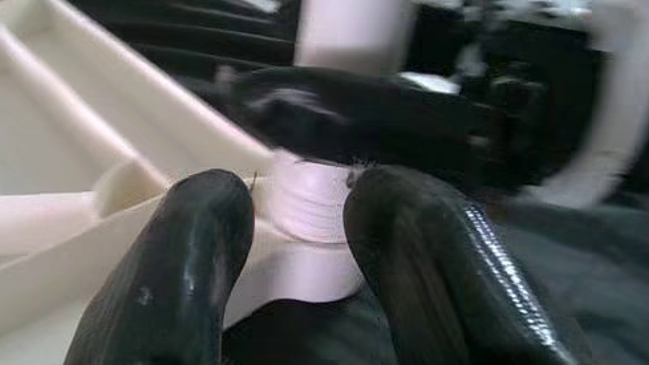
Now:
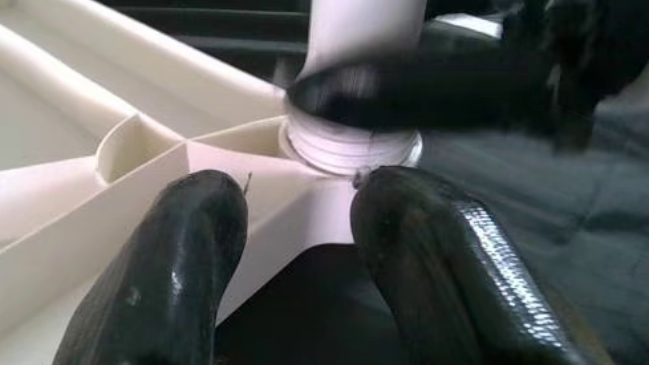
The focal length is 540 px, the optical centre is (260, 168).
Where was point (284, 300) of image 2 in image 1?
[246, 351]
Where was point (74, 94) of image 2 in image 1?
[87, 129]
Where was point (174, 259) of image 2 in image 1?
on the gripper
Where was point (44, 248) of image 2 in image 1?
[31, 273]
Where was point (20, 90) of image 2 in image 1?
[40, 116]
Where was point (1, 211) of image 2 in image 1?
[1, 231]
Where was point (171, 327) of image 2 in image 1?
on the gripper
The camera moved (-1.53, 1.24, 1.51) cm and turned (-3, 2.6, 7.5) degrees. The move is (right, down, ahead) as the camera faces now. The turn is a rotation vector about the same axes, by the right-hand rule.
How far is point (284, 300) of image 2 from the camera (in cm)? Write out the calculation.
In image 1: (246, 351)
Lens distortion: small
With the camera's turn undone = (246, 351) rotated by (3, -2.6, -7.5) degrees = (244, 322)
Disparity in x = 244 - 284 = -40 px
Pixels from centre = 244 - 260 = -16 px
Depth = (focal length · move right - pixels from centre · move ahead) / disparity = (540 · (-1.53) - (-16) · 1.51) / (-40) = (-826.2 - (-24.16)) / (-40) = -802.04 / (-40) = 20.1 cm
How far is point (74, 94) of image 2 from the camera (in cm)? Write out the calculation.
In image 1: (87, 129)
Lens distortion: small
With the camera's turn undone = (87, 129) rotated by (3, -2.6, -7.5) degrees = (53, 125)
Disparity in y = 125 - 94 = 31 px
Pixels from centre = 125 - 168 = -43 px
Depth = (focal length · move down - pixels from centre · move ahead) / disparity = (540 · 1.24 - (-43) · 1.51) / 31 = (669.6 - (-64.93)) / 31 = 734.53 / 31 = 23.7 cm
